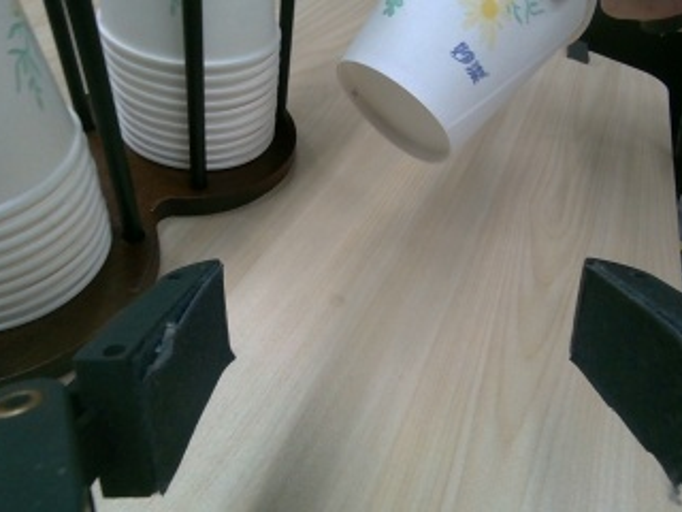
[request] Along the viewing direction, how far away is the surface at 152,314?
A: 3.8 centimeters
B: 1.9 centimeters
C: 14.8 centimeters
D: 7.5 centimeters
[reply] D: 7.5 centimeters
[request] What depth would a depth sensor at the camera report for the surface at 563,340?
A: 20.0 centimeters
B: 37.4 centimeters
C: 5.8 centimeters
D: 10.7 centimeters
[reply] A: 20.0 centimeters
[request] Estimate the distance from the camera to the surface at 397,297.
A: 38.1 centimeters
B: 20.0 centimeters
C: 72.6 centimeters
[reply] B: 20.0 centimeters
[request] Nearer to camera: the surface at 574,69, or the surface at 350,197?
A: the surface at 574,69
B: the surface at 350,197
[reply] B: the surface at 350,197
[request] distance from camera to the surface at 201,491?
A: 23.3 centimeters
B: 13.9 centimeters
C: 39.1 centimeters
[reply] B: 13.9 centimeters
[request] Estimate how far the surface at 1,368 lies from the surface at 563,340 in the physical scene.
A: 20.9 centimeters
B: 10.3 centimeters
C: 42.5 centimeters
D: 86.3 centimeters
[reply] A: 20.9 centimeters
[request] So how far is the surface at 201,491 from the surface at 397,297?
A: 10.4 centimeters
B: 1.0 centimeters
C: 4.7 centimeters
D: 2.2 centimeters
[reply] A: 10.4 centimeters
